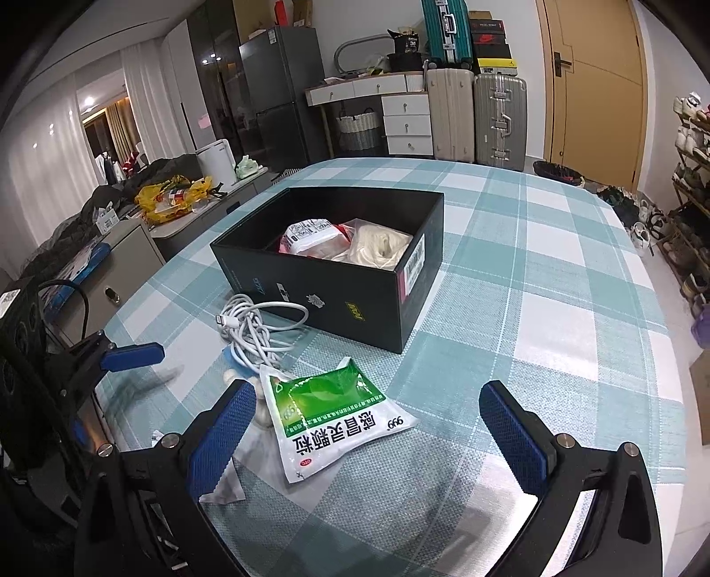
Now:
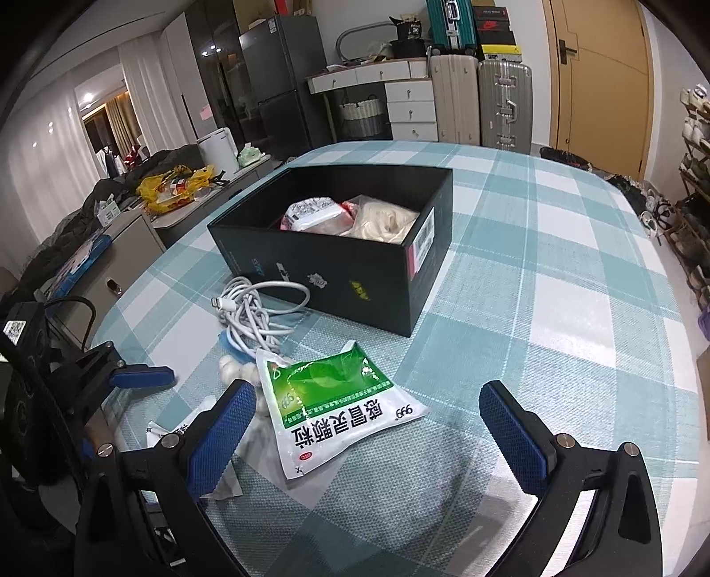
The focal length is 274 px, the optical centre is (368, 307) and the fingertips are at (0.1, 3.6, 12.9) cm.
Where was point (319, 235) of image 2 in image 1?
[317, 259]
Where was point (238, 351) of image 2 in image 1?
[242, 366]
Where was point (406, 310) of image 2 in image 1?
[397, 330]
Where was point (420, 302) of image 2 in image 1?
[411, 322]
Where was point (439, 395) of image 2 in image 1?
[428, 408]
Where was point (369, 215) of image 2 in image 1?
[364, 239]
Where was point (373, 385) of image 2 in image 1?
[367, 398]
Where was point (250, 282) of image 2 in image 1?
[252, 300]
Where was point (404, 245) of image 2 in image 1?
[395, 271]
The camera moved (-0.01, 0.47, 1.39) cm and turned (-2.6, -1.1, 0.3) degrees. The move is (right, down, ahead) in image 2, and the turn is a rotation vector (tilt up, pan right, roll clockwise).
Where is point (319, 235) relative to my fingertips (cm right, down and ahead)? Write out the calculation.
Same point in image 1: (317, 259)
Lens distortion: too large to triangulate
Estimated depth: about 14.8 cm
Right of the camera: about -2.7 cm
Down from the camera: about -4.1 cm
From the fingertips = (right, down, depth) - fingertips = (-2.7, -4.1, 14.8) - (0.1, 3.6, 12.9) = (-2.8, -7.7, 1.9) cm
Would closing now pinch that exact spot? no
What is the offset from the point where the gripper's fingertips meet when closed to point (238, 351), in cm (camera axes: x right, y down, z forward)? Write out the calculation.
Same point in image 1: (242, 366)
Lens distortion: too large to triangulate
Estimated depth: about 15.0 cm
Right of the camera: about -7.8 cm
Down from the camera: about 2.7 cm
From the fingertips = (right, down, depth) - fingertips = (-7.8, 2.7, 15.0) - (0.1, 3.6, 12.9) = (-7.9, -0.9, 2.1) cm
Would closing now pinch that exact spot? no
